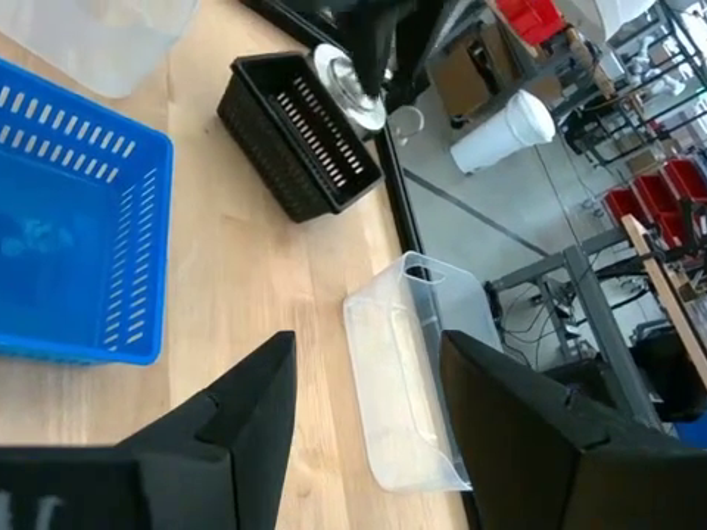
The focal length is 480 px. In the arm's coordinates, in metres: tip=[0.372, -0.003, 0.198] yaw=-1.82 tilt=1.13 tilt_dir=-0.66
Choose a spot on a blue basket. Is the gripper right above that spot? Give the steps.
Blue basket: pixel (22, 265)
Spot straight below the gripper: (81, 486)
Offset right in the image ≈ -0.063 m
Offset up in the image ≈ 0.105 m
Image right, in the arm's axes = (cos(yaw), sin(yaw)) = (cos(-1.82), sin(-1.82)) = (-0.247, -0.969)
Image up, in the arm's axes = (-sin(yaw), cos(yaw)) = (0.969, -0.247)
Move = offset right · image right + offset up · image up = -0.063 · (-0.247, -0.969) + 0.105 · (0.969, -0.247) = (0.117, 0.035) m
Target = tip + move = (0.372, -0.003) + (0.117, 0.035) = (0.489, 0.032) m
Length of the move = √(0.117² + 0.035²) = 0.122 m
Lined up (within 0.02 m)? 0.122 ≥ 0.02, so no
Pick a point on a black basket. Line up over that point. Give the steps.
Black basket: pixel (301, 112)
Spot straight below the gripper: (81, 486)
Offset right in the image ≈ 0.108 m
Offset up in the image ≈ 0.364 m
Image right, in the arm's axes = (cos(yaw), sin(yaw)) = (cos(-1.82), sin(-1.82)) = (-0.247, -0.969)
Image up, in the arm's axes = (-sin(yaw), cos(yaw)) = (0.969, -0.247)
Move = offset right · image right + offset up · image up = 0.108 · (-0.247, -0.969) + 0.364 · (0.969, -0.247) = (0.326, -0.195) m
Target = tip + move = (0.372, -0.003) + (0.326, -0.195) = (0.698, -0.198) m
Length of the move = √(0.326² + (-0.195)²) = 0.380 m
Lined up before moving (within 0.02 m)? 0.380 ≥ 0.02, so no
